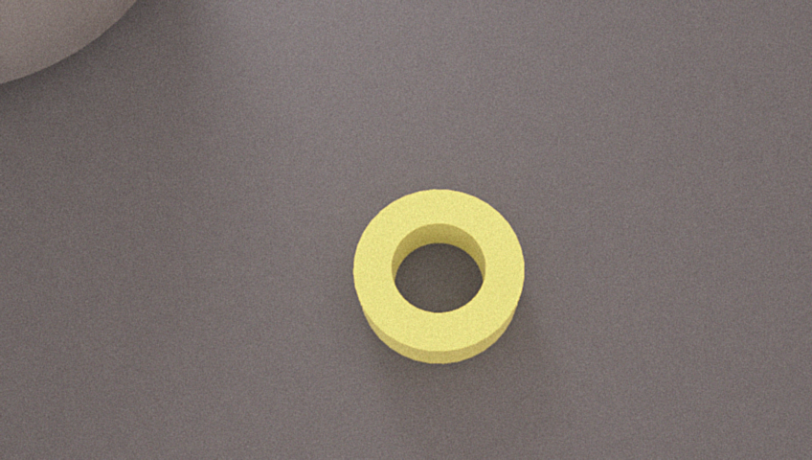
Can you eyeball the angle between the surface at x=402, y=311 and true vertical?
About 90°
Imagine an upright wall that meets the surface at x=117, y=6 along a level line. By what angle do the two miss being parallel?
About 16°
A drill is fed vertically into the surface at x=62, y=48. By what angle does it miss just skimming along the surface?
About 16°
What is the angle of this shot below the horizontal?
About 68°
